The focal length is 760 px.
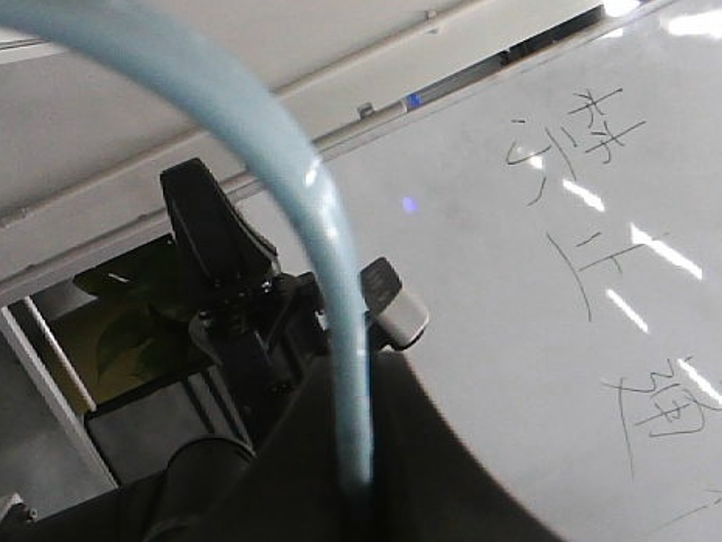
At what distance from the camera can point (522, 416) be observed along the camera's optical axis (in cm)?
130.5

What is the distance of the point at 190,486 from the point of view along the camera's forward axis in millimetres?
434

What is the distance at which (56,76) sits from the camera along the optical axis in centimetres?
136.7

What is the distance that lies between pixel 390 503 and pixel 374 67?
54.50 inches

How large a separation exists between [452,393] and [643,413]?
0.32 metres

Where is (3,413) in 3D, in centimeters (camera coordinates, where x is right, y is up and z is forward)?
(-82.9, -33.0, 179.7)

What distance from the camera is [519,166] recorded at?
1.17 m

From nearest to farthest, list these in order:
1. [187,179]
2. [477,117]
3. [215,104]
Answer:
[215,104]
[187,179]
[477,117]

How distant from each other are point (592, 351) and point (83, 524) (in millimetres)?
980

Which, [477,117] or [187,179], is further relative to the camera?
[477,117]

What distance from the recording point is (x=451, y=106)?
44.81 inches

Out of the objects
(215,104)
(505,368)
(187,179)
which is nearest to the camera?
(215,104)

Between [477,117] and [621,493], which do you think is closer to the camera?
[477,117]

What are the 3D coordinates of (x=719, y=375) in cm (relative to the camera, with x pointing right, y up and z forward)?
(59.1, -17.0, 128.2)

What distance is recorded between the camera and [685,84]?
1.13 m

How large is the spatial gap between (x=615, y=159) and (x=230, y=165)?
27.88 inches

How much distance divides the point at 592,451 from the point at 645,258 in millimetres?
348

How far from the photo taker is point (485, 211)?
1.19 meters

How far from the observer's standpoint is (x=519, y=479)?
134.6 cm

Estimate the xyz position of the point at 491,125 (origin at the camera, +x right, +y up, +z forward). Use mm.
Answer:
(199, 223, 1148)

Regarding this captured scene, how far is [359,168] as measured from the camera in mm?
1168

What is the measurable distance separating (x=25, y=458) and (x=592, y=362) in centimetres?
131.1
